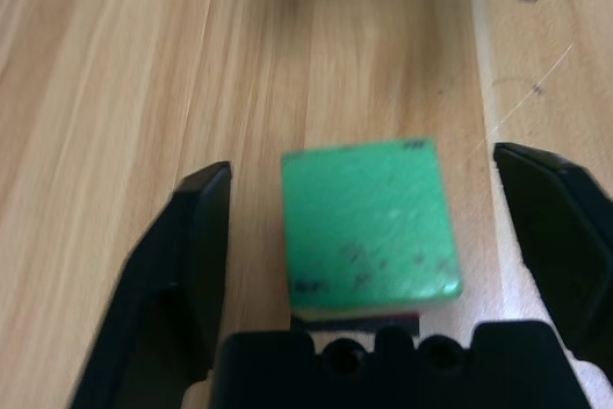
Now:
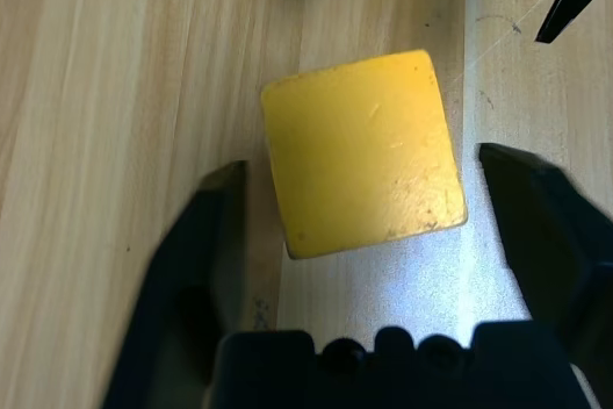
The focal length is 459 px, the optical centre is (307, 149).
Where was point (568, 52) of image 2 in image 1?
[600, 112]
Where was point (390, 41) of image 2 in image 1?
[401, 110]
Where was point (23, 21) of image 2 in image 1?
[24, 108]
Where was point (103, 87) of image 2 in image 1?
[97, 171]
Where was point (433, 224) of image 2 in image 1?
moved
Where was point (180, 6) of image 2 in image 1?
[181, 87]
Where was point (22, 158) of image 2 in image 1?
[2, 250]
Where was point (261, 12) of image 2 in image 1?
[264, 88]
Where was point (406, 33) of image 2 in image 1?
[418, 101]
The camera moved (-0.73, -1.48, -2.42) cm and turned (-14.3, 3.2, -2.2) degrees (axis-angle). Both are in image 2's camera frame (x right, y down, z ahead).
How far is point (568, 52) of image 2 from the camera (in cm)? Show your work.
In image 1: (600, 112)
Lens distortion: small
With the camera's turn undone = (600, 112) rotated by (14.3, -3.2, 2.2) degrees = (582, 6)
Shift in y = 6 − 52 = -46 px
Pixels from centre = 6 − 149 = -143 px
Depth = (focal length × move down − pixels from centre × move ahead) / shift = (459 × (-1.48) − (-143) × (-2.42)) / (-46) = (-679.32 − 346.06) / (-46) = -1025.38 / (-46) = 22.3 cm
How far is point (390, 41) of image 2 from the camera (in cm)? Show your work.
In image 1: (401, 110)
Lens distortion: small
With the camera's turn undone = (401, 110) rotated by (14.3, -3.2, 2.2) degrees = (382, -6)
Shift in y = -6 − 41 = -47 px
Pixels from centre = -6 − 149 = -155 px
Depth = (focal length × move down − pixels from centre × move ahead) / shift = (459 × (-1.48) − (-155) × (-2.42)) / (-47) = (-679.32 − 375.1) / (-47) = -1054.42 / (-47) = 22.4 cm
